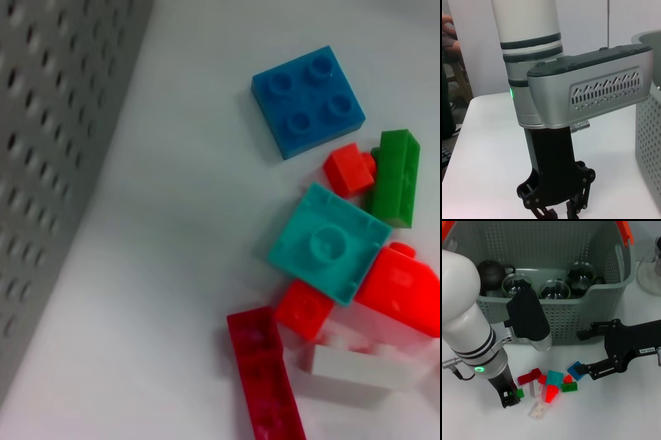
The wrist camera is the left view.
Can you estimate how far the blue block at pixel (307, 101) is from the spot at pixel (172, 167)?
~5.3 centimetres
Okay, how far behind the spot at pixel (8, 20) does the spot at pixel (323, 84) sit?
~9.3 centimetres
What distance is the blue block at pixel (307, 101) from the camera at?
~19.6 centimetres
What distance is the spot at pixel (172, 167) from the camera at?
~20.0 centimetres
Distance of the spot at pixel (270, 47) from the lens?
~21.0 centimetres
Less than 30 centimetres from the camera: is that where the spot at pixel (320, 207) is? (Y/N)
Y
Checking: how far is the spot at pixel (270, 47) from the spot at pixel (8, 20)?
~12.3 centimetres
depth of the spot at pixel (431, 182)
~20.1 centimetres
